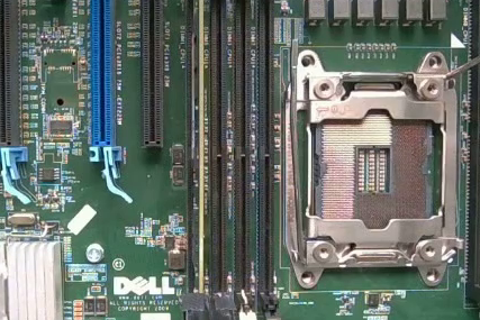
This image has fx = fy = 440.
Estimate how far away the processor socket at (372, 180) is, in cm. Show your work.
Actual span ≈ 8.5 cm
Opposite edges: (370, 72), (374, 266)
Span in pixels = sqrt((374 - 370)^2 + (266 - 72)^2) = 194 px
Depth = focal length * actual span / span in pixels = 440 * 8.5 / 194 = 19.3 cm
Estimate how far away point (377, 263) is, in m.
0.194
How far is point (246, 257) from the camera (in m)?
0.193
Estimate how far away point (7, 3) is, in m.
0.185
